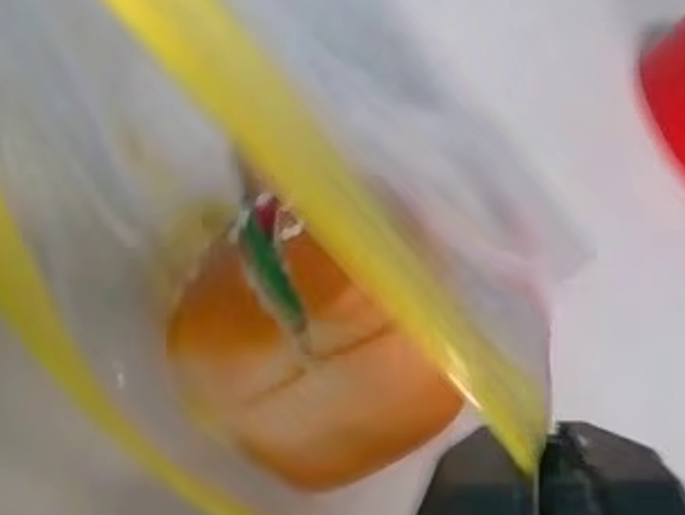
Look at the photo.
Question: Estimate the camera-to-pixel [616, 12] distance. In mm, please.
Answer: 403 millimetres

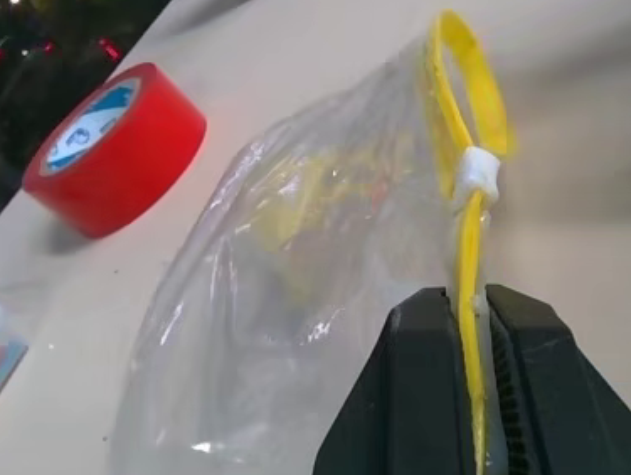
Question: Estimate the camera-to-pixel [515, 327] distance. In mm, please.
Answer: 76 millimetres

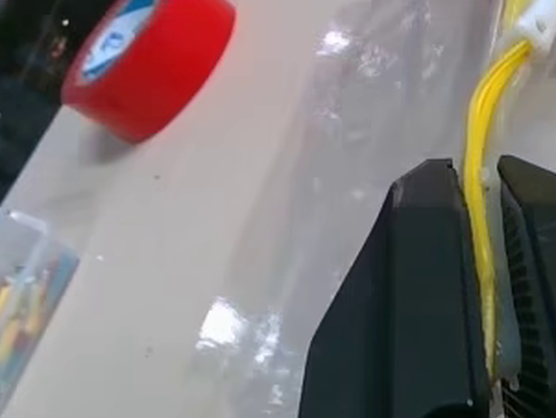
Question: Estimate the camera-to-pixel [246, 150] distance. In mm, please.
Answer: 334 millimetres

